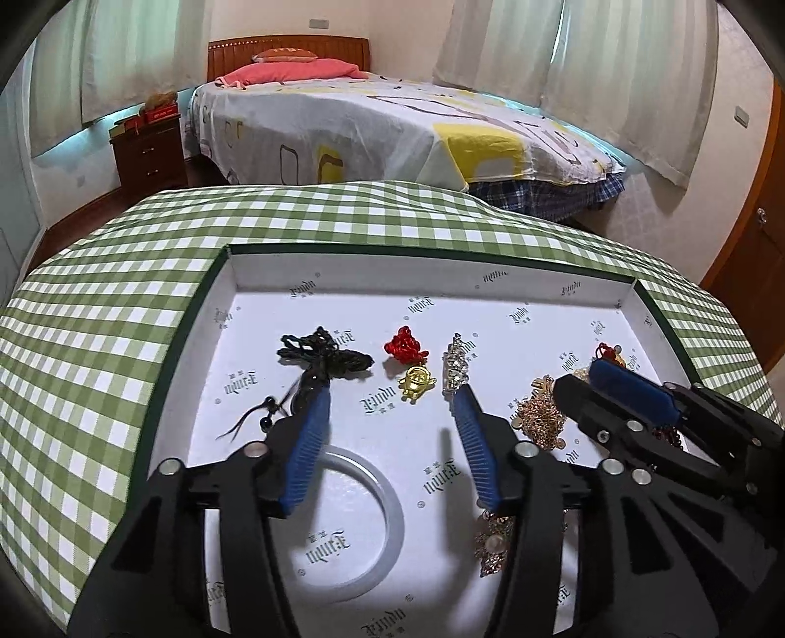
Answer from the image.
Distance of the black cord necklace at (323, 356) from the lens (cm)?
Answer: 14.2 cm
